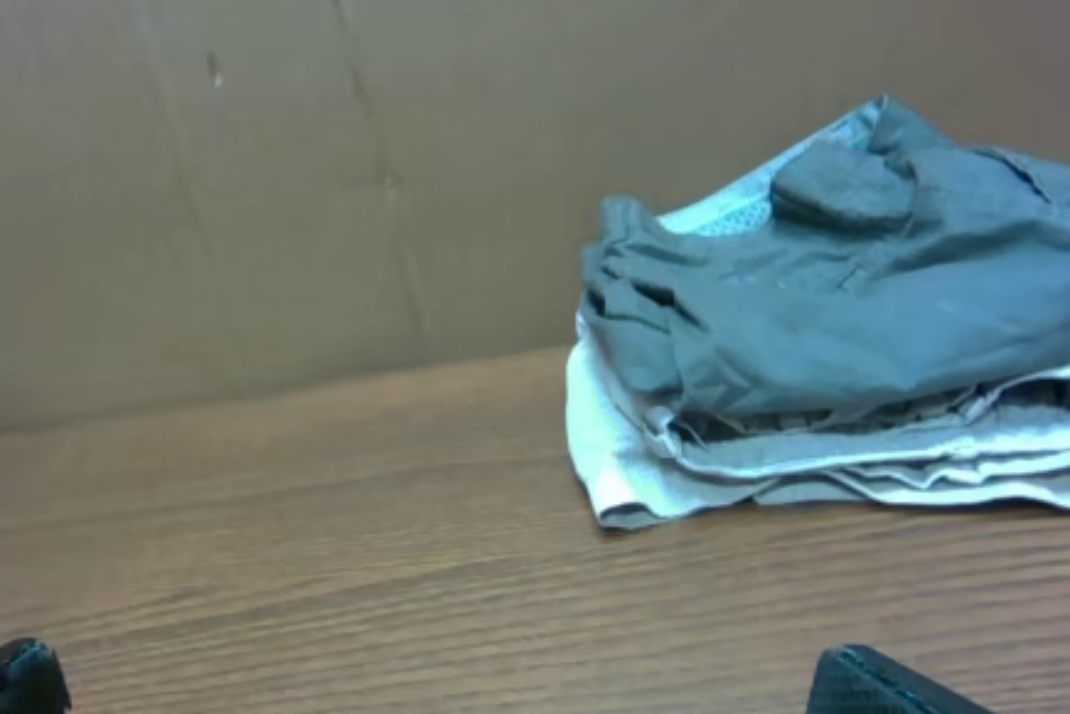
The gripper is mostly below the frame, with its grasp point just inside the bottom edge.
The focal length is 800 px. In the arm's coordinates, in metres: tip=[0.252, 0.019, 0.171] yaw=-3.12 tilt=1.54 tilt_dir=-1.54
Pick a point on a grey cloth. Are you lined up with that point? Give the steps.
Grey cloth: at (948, 269)
Going straight down, the gripper lands: below the picture
Gap right in the picture ≈ 0.244 m
Gap up in the picture ≈ 0.322 m
Picture right, in the arm's axes = (cos(yaw), sin(yaw)) = (cos(-3.12), sin(-3.12)) = (-1.000, -0.022)
Picture up, in the arm's axes = (-sin(yaw), cos(yaw)) = (0.022, -1.000)
Move = gap right * picture right + gap up * picture up = 0.244 * (-1.000, -0.022) + 0.322 * (0.022, -1.000) = (-0.237, -0.327) m
Target = tip + move = (0.252, 0.019) + (-0.237, -0.327) = (0.015, -0.308) m
Distance to move = sqrt((-0.237)^2 + (-0.327)^2) = 0.404 m
Lined up (within 0.02 m)? 0.404 >= 0.02, so no
